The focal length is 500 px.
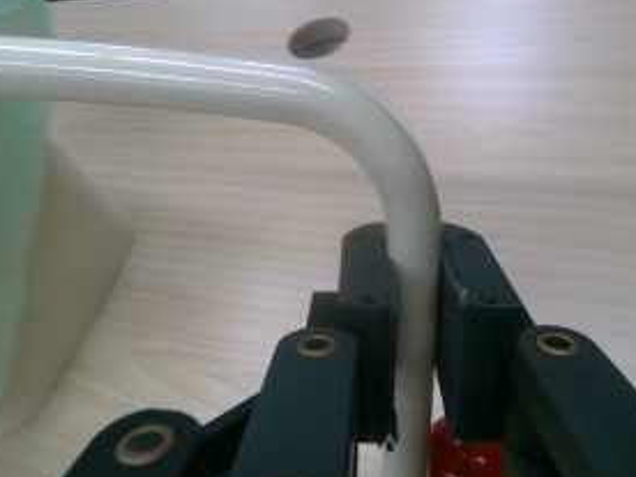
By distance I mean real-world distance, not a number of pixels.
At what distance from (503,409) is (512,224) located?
0.194m

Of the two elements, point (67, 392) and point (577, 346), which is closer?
point (577, 346)

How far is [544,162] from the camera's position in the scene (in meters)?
0.266

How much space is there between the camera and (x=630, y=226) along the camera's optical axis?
231mm

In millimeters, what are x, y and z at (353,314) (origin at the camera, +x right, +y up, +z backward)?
(5, -11, -74)

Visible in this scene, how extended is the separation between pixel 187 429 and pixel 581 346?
5.3 cm

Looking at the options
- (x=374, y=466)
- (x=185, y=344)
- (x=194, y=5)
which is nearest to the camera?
(x=374, y=466)

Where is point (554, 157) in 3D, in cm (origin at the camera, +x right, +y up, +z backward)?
(13.1, 4.5, -26.5)

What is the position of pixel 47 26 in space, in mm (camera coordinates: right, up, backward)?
(-128, 101, -247)

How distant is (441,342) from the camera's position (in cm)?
8.6

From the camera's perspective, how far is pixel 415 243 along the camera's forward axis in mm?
84

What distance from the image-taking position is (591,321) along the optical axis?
21.5cm

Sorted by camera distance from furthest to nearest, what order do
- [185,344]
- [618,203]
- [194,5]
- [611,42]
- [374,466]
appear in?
[194,5]
[611,42]
[185,344]
[618,203]
[374,466]

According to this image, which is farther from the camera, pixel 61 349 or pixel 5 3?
pixel 61 349

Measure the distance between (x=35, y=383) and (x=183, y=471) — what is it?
0.263 meters

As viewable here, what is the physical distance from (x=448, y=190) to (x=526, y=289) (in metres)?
0.072

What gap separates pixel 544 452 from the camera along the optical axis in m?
0.063

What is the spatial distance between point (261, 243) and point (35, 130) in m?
0.124

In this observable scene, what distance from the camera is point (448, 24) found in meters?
0.351

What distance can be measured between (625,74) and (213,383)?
29.1 cm

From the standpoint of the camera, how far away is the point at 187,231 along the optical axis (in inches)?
12.53

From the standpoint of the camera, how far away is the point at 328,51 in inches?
15.05

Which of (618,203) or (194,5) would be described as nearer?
(618,203)
